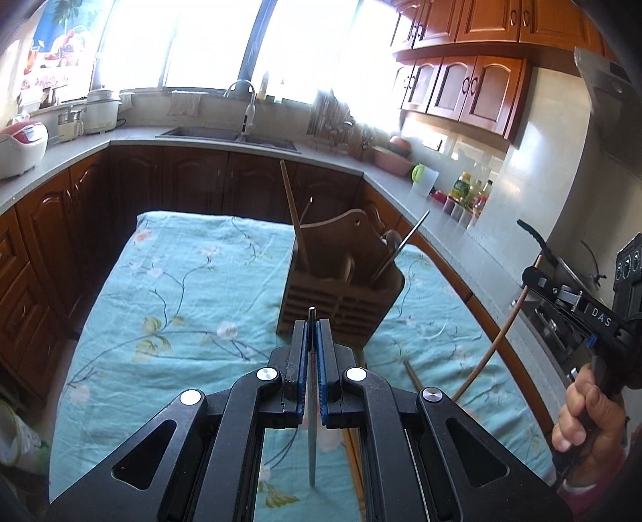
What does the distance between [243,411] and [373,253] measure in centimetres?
30.3

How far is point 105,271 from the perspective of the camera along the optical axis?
1107mm

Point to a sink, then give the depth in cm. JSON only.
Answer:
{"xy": [229, 134], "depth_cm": 135.6}

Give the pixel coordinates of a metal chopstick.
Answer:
(312, 421)

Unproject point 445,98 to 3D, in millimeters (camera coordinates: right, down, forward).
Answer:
(727, -876, 948)

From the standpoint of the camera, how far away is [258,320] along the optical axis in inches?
14.10

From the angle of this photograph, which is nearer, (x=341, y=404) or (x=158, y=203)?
(x=341, y=404)

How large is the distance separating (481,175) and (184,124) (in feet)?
6.134

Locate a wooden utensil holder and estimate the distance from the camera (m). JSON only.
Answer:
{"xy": [341, 294], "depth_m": 0.305}

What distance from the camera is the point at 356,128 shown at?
146.9cm

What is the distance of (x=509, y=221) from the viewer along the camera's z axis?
70.8 cm

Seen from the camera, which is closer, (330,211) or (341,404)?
(341,404)

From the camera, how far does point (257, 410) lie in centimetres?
6.1

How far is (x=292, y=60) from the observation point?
1371 mm

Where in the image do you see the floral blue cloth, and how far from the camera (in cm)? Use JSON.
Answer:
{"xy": [180, 281], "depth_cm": 37.2}

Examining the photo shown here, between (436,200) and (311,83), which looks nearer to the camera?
(436,200)

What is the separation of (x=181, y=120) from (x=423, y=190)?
5.300 ft

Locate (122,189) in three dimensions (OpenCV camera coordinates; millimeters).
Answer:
(-1026, -408, 1039)

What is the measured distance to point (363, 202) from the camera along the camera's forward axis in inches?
48.70

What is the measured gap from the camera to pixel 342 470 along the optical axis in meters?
0.204

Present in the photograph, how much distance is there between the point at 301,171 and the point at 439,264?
0.830 m
